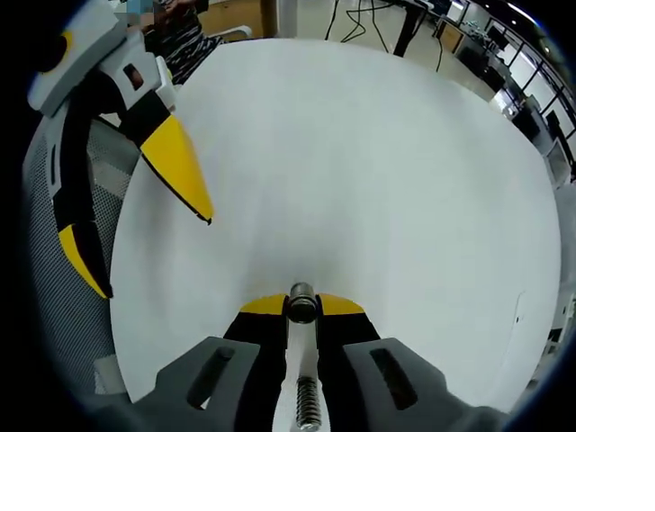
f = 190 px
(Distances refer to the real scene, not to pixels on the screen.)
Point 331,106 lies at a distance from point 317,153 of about 0.070 m.
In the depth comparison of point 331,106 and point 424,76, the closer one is point 331,106.
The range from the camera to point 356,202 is 0.155 m.
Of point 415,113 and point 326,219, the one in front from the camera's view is point 326,219.
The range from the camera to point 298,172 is 0.163 m.
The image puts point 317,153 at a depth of 0.169 m.
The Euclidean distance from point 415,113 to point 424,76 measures 0.160 m.
